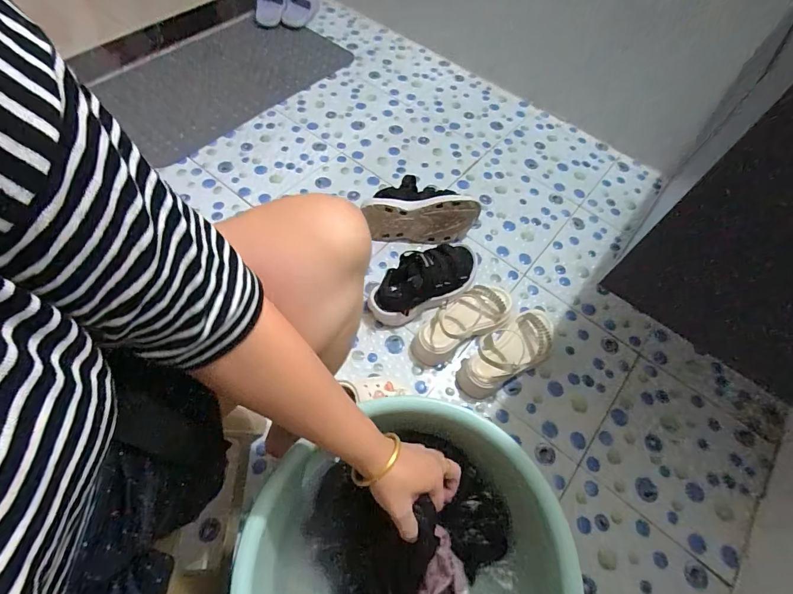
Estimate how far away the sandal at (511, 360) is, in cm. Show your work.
Opposite edges: (456, 386), (552, 322)
Actual size parallel to the image plane ≈ 23.3 cm
Size in the image = sqrt((552 - 456)^2 + (386 - 322)^2) = 115 px
Focal length ≈ 400 px
Depth = focal length * actual size / size in the image = 400 * 23.3 / 115 = 81.0 cm
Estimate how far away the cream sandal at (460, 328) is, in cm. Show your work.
Opposite edges: (412, 356), (508, 293)
Actual size parallel to the image plane ≈ 24.5 cm
Size in the image = sqrt((508 - 412)^2 + (356 - 293)^2) = 115 px
Depth = focal length * actual size / size in the image = 400 * 24.5 / 115 = 85.2 cm
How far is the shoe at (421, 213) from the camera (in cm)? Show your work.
Opposite edges: (361, 207), (480, 212)
Actual size parallel to the image plane ≈ 29.1 cm
Size in the image = sqrt((480 - 361)^2 + (212 - 207)^2) = 119 px
Depth = focal length * actual size / size in the image = 400 * 29.1 / 119 = 97.8 cm
